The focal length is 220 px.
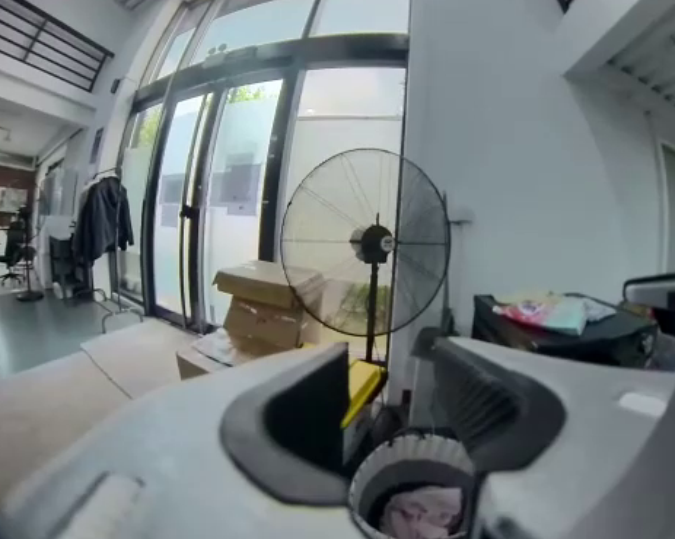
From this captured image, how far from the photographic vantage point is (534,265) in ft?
3.20

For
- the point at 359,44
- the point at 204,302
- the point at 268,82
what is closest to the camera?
the point at 359,44

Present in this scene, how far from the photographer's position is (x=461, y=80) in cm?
88.3

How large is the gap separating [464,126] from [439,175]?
35.0 cm

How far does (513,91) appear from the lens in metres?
0.80

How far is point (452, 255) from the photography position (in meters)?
1.10

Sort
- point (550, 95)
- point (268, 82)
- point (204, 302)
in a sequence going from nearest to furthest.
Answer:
point (550, 95) → point (268, 82) → point (204, 302)

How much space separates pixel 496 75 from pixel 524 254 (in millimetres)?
1169

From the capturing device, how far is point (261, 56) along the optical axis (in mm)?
1410

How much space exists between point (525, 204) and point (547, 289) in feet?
1.81

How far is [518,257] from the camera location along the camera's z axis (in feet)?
3.27

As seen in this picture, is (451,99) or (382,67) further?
(382,67)

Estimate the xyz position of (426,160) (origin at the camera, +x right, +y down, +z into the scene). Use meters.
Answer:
(0.474, -0.594, 1.038)

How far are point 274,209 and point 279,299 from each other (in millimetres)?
768

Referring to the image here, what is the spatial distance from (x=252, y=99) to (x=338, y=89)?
0.79 meters

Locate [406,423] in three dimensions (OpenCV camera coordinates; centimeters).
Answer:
(35.2, 90.8, 113.4)

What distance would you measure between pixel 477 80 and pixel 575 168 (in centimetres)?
86.3

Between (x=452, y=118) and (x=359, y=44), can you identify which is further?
(x=359, y=44)

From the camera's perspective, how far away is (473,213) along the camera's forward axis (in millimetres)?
1027

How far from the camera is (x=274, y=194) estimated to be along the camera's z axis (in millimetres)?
1593

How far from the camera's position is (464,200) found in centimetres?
102.6

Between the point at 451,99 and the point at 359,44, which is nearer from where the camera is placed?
the point at 451,99

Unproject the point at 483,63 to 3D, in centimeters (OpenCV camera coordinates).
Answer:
(86.0, -129.1, 81.0)
